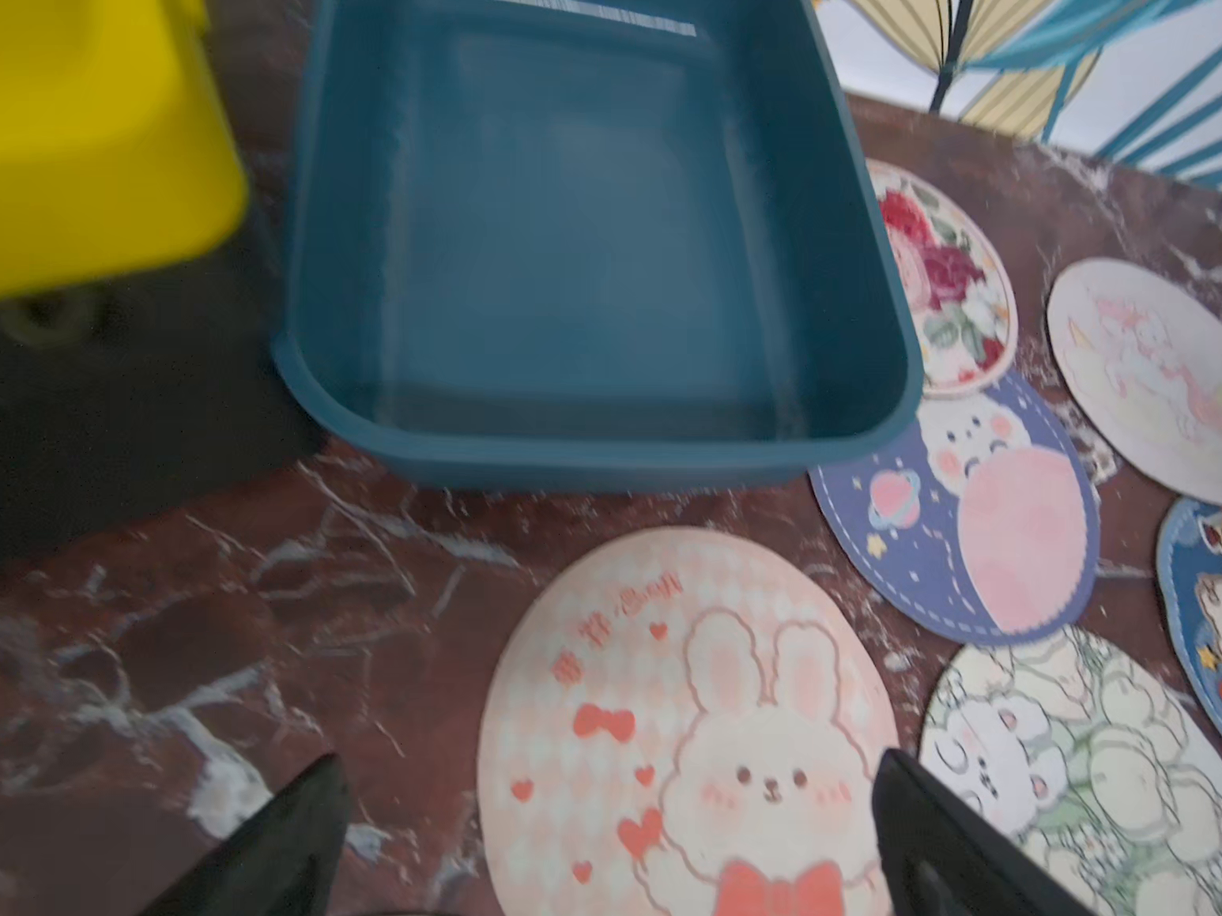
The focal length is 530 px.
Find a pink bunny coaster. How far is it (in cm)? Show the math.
Position in the image: (682, 739)
Opposite edges: (479, 737), (895, 737)
Span in pixels = 895 − 479 = 416 px
Actual span ≈ 17.9 cm
Distance from the camera = focal length × actual span ÷ span in pixels = 530 × 17.9 ÷ 416 = 22.8 cm
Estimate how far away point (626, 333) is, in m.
0.276
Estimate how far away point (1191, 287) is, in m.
0.403
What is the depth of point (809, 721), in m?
0.230
